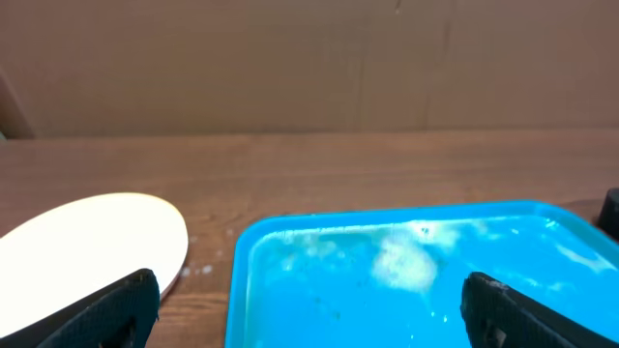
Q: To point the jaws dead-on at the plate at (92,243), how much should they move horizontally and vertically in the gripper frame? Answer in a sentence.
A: Move 23.8 cm to the left and 14.3 cm down.
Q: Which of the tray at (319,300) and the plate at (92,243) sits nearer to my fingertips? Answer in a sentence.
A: The tray is closer.
